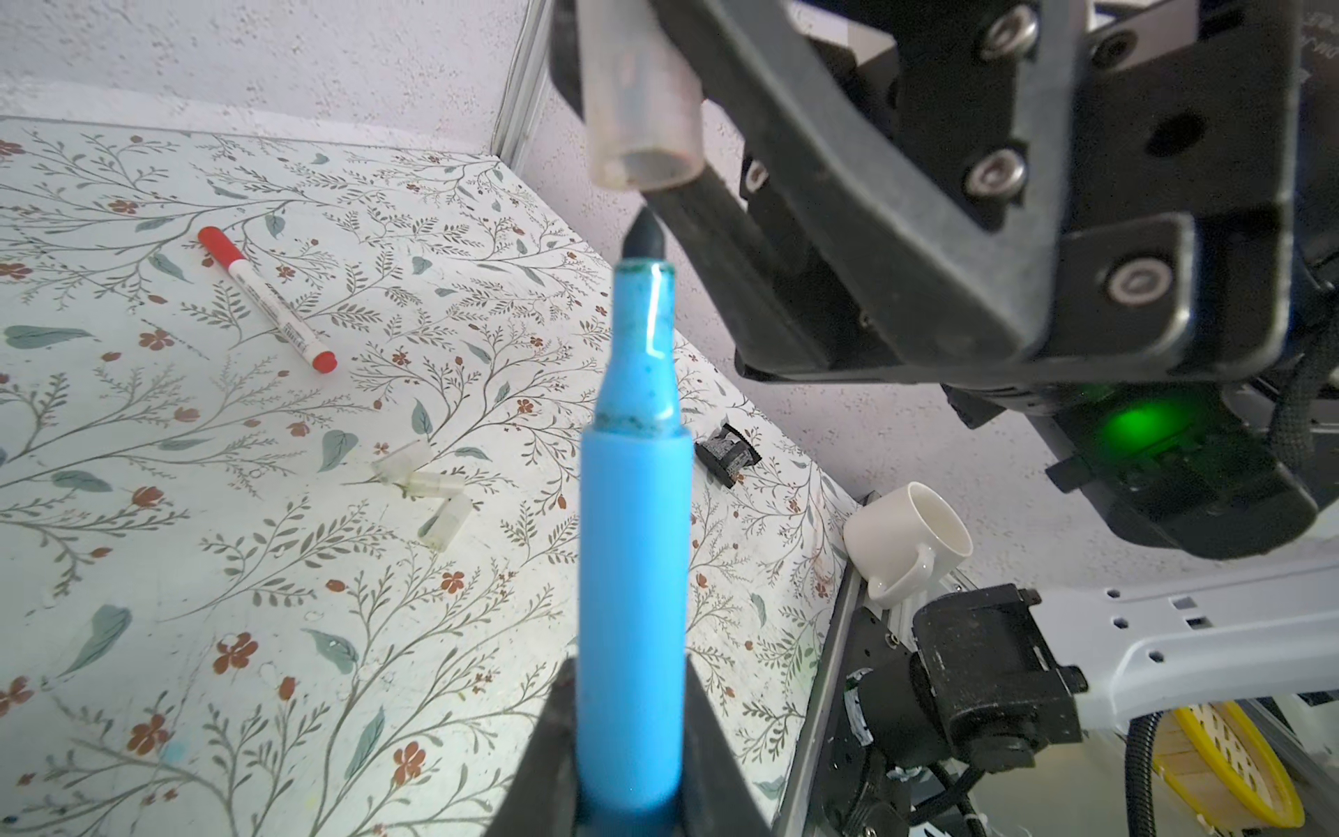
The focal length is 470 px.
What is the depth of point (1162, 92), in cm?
7.8
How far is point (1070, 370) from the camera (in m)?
0.076
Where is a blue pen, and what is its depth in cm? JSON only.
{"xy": [634, 440], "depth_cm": 5.7}
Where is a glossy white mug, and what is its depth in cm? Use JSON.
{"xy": [909, 542], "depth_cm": 44.8}
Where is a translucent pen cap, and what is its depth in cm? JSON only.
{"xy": [639, 82], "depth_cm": 5.8}
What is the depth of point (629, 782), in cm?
6.0
